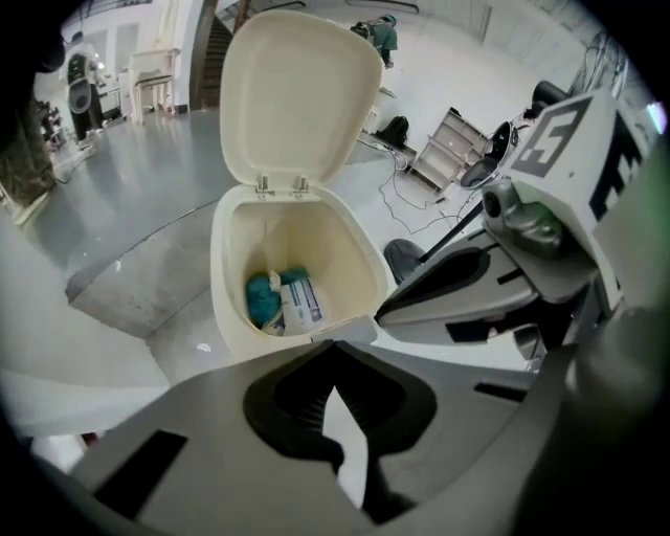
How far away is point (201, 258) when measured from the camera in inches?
13.55

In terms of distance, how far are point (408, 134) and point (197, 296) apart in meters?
3.332

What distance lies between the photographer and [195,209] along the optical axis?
277 millimetres

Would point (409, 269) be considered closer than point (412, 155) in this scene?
Yes

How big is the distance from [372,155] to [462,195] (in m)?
1.877

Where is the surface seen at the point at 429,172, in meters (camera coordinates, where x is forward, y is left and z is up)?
(2.217, -1.677, 1.573)

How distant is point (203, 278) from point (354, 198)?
98.2 centimetres

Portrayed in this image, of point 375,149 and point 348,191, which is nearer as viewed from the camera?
point 348,191

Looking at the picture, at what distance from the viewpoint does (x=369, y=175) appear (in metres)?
1.012

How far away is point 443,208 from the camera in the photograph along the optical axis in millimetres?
1750

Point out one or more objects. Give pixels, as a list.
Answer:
- bin (224,304)
- white printed pack (305,304)
- teal wad (262,298)

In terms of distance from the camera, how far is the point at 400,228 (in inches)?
42.48

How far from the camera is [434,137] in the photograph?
184.0 cm

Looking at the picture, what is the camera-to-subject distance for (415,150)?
217.8 centimetres

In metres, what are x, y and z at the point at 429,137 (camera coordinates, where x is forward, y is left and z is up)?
(1.791, -1.502, 1.944)

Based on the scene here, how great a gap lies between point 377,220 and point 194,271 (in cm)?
102.4

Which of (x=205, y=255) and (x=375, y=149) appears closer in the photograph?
(x=205, y=255)

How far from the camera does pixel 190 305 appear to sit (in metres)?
0.398
